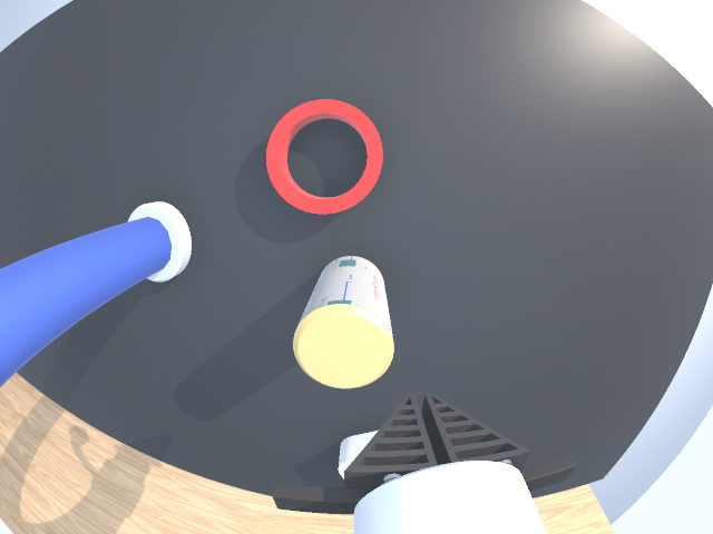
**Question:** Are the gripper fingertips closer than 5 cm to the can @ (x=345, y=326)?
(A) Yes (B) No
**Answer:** B

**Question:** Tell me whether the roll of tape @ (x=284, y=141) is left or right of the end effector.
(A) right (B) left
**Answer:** B

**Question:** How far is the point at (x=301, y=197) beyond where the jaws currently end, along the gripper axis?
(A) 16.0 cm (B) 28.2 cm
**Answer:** A

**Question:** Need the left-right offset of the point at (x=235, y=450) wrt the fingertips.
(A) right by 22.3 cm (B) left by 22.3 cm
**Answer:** B

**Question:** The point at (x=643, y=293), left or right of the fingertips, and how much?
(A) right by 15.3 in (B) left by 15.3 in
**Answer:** A

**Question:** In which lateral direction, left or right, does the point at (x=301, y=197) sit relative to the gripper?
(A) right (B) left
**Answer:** B

